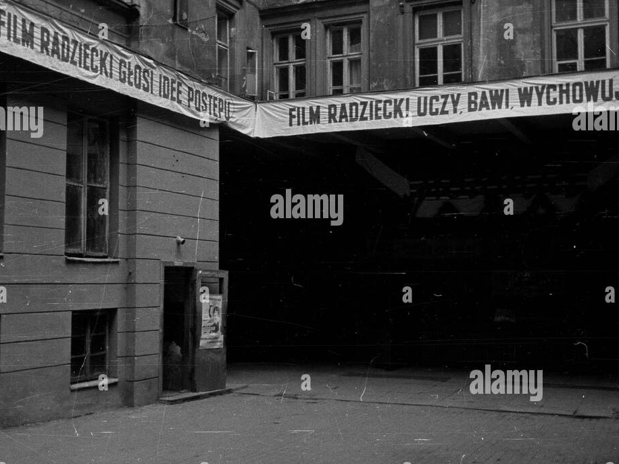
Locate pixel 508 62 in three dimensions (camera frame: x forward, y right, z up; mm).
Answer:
(17898, 4550, 3878)

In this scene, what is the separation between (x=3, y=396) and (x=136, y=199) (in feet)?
12.6

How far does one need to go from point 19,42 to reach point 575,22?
1270 cm

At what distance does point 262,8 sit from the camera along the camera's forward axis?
2043 centimetres

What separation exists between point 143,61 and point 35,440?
5.86m

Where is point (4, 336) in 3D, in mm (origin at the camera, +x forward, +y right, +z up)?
(10348, -4058, -1384)

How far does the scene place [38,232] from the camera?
11.0m

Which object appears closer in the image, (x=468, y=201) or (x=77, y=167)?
(x=77, y=167)

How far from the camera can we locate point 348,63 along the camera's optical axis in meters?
20.0

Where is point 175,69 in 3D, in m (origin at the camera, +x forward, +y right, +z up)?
(13.13, -2.25, 2.74)

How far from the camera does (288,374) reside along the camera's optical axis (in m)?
18.0

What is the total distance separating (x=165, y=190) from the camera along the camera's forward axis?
13.4 meters

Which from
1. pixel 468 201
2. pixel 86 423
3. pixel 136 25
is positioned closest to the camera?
pixel 86 423

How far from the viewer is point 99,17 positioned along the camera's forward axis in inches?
486

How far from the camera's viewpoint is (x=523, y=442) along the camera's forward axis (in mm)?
10070

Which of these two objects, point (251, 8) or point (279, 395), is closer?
point (279, 395)

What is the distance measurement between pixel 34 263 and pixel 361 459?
17.4 ft

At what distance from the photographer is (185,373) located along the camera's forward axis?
13930 millimetres

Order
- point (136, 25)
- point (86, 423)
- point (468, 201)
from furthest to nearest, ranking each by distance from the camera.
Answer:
point (468, 201) > point (136, 25) > point (86, 423)

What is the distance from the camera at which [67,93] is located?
11.5m

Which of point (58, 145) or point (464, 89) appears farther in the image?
point (464, 89)

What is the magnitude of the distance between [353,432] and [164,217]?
5068mm

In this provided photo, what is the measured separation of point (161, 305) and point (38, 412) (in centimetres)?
306
